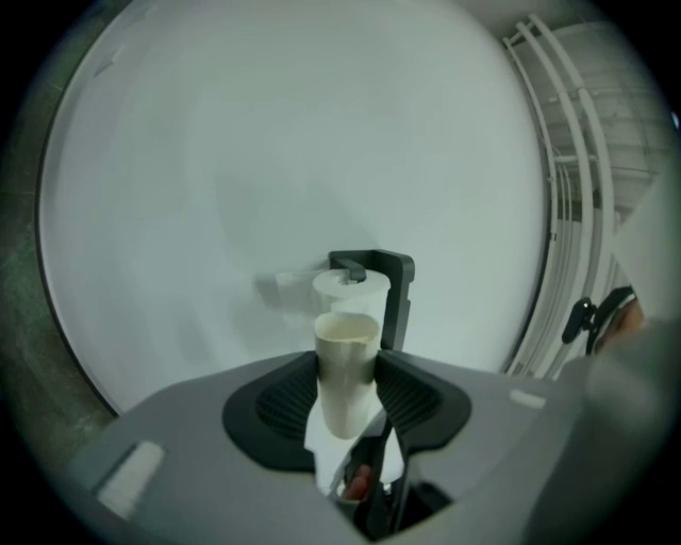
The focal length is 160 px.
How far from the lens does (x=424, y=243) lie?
0.29 meters

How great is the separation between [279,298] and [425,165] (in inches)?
14.24

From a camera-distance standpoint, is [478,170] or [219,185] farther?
[478,170]

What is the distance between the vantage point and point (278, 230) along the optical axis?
236mm

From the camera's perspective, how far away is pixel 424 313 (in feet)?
1.02

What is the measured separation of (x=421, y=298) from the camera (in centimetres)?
30.1

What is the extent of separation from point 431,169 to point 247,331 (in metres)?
0.46

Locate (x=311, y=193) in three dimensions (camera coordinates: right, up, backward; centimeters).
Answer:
(-4.8, 12.5, -23.5)

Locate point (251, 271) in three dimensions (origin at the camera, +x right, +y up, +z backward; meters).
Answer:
(-0.145, 0.001, -0.237)

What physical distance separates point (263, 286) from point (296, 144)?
237 mm

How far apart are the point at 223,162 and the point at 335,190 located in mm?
188

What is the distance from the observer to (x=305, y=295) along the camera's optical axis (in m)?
0.27

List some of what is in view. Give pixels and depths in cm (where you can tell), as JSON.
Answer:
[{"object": "empty cream cardboard tube", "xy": [346, 368], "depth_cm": 9.7}, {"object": "white railing", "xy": [565, 201]}]

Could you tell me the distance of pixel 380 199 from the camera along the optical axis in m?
0.26

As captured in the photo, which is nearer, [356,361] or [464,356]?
[356,361]

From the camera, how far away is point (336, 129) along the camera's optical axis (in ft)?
0.71

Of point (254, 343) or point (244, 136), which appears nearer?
point (244, 136)

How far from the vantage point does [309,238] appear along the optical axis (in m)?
0.25
